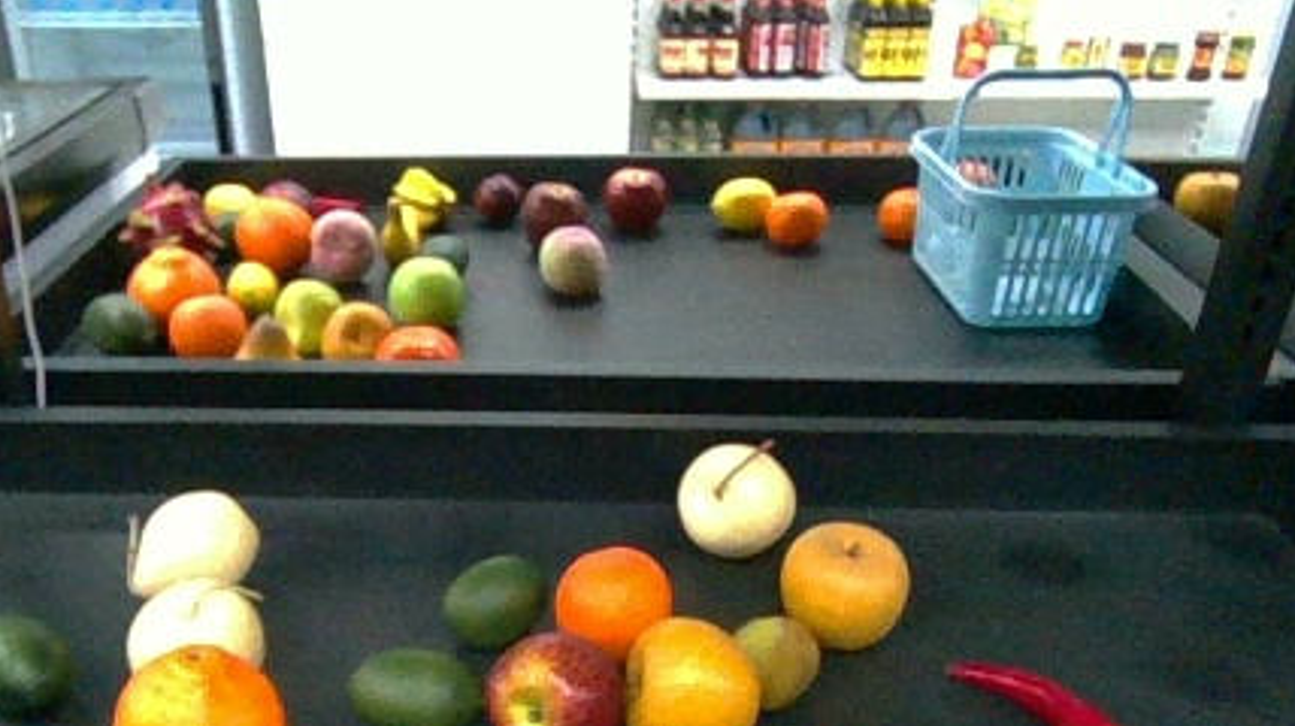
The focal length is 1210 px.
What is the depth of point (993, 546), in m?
0.985
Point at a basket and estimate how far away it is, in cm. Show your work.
Pixel: (1024, 249)
Edge pixels: (921, 199), (1154, 199)
Size in the image = 1154 - 921 = 233 px
Actual size ≈ 29.1 cm
Depth = focal length × actual size / size in the image = 1210 × 29.1 / 233 = 151.1 cm
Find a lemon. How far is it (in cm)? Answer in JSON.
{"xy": [742, 204], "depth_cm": 184.0}
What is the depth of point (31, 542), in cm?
97.5
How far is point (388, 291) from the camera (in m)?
1.468
